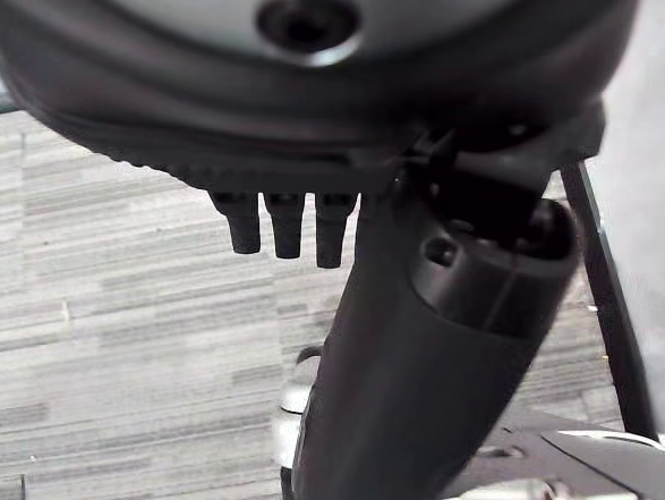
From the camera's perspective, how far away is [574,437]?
193 mm

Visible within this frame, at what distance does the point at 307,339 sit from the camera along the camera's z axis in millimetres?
603

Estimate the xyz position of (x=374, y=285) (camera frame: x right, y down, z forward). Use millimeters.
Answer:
(10, 9, 85)

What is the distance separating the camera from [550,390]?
568mm

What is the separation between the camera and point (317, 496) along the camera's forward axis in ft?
0.398

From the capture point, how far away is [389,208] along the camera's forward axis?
79 millimetres

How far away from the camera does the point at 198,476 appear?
1.809 ft

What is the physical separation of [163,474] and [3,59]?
69.0 cm

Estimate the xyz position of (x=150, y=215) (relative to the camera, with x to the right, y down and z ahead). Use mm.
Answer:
(-373, -69, 689)

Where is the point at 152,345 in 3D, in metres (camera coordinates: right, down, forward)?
(-0.335, 0.177, 0.616)

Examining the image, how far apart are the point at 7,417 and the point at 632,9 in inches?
35.76

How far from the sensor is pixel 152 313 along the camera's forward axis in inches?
24.88

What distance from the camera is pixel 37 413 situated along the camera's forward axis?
0.590m

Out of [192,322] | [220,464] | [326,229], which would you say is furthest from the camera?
[192,322]

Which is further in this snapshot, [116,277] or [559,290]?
[116,277]

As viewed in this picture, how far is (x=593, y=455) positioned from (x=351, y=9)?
22.2 centimetres

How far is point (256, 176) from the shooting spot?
7.1cm

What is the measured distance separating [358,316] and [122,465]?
2.286ft

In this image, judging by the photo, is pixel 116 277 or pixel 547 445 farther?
pixel 116 277

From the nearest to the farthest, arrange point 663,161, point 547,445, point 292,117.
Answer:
1. point 292,117
2. point 547,445
3. point 663,161

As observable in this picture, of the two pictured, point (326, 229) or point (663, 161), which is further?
point (663, 161)

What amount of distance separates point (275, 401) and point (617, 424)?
1.862 ft
